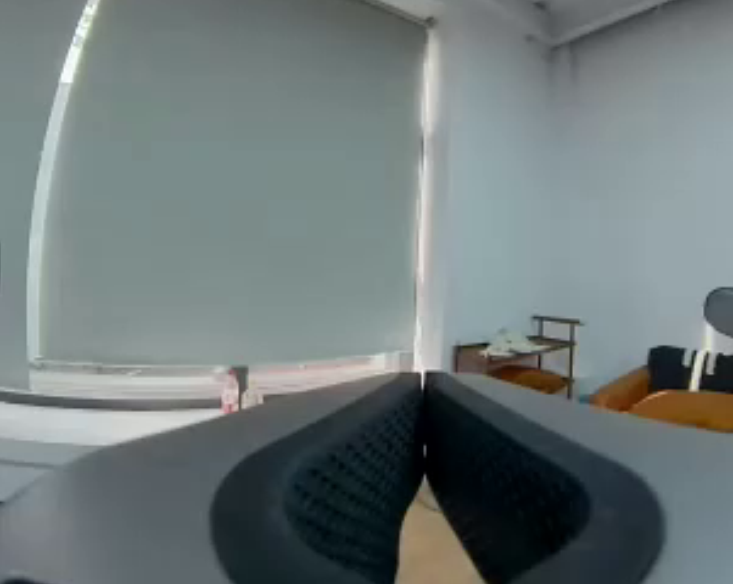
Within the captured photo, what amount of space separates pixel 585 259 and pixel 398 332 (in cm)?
147.9

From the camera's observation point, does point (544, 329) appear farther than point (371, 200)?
Yes

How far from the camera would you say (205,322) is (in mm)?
1690

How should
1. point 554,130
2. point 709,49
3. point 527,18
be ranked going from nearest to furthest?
point 709,49 → point 527,18 → point 554,130

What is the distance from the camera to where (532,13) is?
6.734 ft

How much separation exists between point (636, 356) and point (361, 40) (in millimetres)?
2724

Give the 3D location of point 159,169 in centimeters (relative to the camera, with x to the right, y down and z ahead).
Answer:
(-92.3, -49.1, 148.3)

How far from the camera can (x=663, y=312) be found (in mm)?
1976

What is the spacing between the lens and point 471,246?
6.966ft

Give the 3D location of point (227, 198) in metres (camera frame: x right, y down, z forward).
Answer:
(-0.650, -0.408, 1.646)

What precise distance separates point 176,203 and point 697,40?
3243 millimetres

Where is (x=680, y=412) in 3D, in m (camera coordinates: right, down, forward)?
(1.444, 0.674, 1.422)

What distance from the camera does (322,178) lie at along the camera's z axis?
1845 mm

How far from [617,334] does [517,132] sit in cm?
159.9

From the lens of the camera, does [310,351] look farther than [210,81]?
Yes

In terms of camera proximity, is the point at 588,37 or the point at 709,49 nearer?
the point at 709,49

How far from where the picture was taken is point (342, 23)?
5.687ft

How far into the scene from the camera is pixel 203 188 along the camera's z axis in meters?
1.586

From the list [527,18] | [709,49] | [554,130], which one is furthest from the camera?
[554,130]

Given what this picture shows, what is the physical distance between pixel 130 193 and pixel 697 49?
3.365 metres

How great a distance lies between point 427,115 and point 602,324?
1914 mm

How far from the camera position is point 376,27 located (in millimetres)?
1832

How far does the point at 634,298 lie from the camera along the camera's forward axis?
7.018 ft
